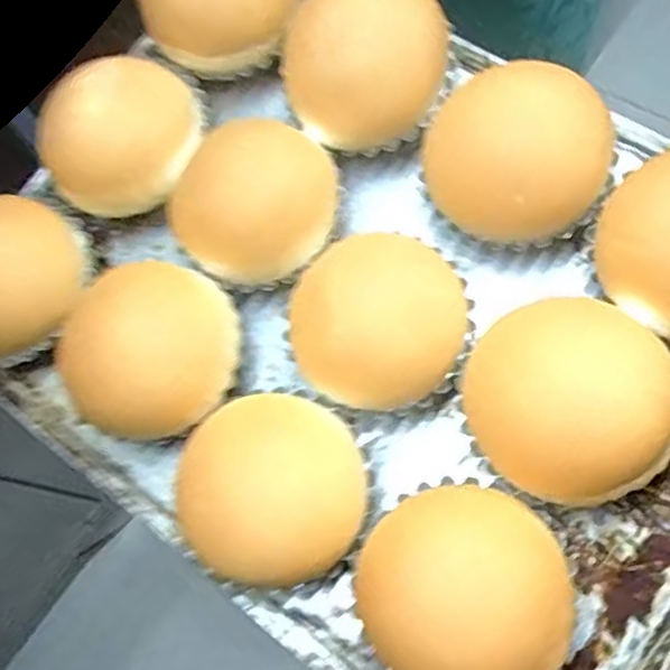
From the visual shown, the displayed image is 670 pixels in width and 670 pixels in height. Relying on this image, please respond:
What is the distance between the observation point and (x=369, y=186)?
16.61 inches

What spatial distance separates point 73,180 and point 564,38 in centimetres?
105.7

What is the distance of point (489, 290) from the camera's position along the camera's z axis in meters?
0.44

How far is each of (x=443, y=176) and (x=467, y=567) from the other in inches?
7.53

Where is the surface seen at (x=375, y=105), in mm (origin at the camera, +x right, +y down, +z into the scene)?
(22, -122, 379)

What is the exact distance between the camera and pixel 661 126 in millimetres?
1375

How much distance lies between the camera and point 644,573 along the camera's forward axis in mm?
336

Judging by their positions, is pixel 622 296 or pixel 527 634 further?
pixel 622 296

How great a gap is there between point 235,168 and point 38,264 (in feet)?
0.44

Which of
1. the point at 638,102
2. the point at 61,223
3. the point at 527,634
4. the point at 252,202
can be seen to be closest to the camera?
the point at 527,634

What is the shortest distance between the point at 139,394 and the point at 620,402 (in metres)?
0.23

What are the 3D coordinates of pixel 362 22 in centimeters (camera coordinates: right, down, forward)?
(1.4, -15.9, 36.5)

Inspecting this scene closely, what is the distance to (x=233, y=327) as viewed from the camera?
0.38 m

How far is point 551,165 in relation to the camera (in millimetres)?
343

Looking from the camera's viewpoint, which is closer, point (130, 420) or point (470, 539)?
point (470, 539)

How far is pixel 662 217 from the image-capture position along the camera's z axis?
12.62 inches

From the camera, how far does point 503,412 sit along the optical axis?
0.32 m

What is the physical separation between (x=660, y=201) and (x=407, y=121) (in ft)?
0.45

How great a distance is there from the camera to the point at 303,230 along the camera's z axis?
1.244 feet

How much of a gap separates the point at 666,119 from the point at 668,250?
122.2 centimetres

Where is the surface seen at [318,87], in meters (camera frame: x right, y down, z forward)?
(-0.009, -0.130, 0.376)

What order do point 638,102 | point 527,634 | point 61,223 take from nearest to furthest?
1. point 527,634
2. point 61,223
3. point 638,102
